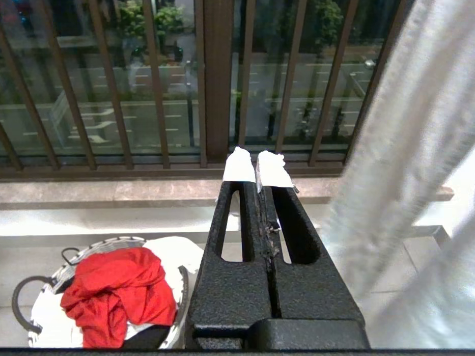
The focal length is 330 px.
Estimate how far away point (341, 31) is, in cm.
83.3
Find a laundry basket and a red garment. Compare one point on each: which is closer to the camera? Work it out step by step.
Laundry basket: at (57, 282), depth ≈ 84.0 cm
Red garment: at (118, 291), depth ≈ 71.0 cm
Compare the depths: 71.0 < 84.0
Answer: red garment
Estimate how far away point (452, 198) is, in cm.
115.8
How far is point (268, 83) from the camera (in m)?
0.938
